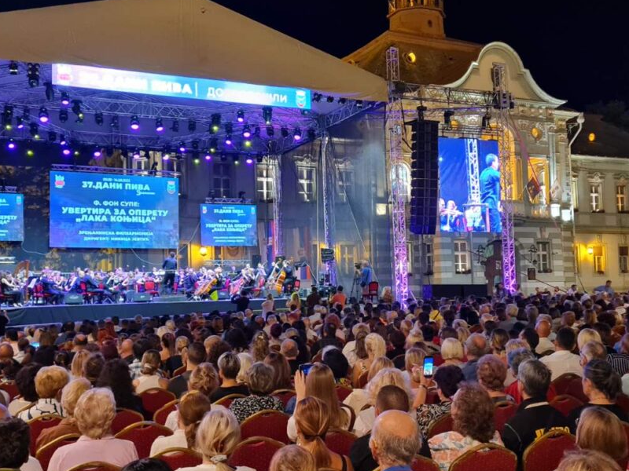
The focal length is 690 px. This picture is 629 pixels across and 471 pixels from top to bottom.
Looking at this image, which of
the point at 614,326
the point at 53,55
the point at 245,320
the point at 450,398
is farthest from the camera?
the point at 53,55

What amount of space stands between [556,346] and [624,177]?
116 ft

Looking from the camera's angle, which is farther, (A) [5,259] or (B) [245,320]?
(A) [5,259]

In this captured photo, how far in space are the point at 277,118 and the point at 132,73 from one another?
19.8 ft

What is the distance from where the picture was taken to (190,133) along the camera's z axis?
77.6 feet

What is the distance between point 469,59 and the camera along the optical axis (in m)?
33.9

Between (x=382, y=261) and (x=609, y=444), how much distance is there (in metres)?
23.0

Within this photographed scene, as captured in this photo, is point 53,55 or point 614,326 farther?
point 53,55

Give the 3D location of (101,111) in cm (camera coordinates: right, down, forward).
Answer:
(-605, -355, 2031)

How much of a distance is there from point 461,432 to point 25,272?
21763 mm

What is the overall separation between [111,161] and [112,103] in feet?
18.1

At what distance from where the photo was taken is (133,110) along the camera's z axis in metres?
21.7

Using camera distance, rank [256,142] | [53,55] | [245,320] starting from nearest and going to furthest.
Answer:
1. [245,320]
2. [53,55]
3. [256,142]

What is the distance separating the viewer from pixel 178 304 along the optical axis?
20957mm

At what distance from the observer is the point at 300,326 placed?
10644mm

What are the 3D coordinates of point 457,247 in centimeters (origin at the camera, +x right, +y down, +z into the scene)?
(644, 55, 3068)

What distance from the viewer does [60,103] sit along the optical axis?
19978 millimetres

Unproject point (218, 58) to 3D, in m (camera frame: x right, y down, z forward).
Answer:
(-2.31, -4.28, 16.99)

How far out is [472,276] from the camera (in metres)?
30.0

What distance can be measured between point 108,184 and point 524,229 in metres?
19.1

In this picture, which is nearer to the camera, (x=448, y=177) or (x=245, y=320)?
(x=245, y=320)

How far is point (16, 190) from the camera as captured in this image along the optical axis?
24503 millimetres

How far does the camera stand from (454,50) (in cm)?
3430
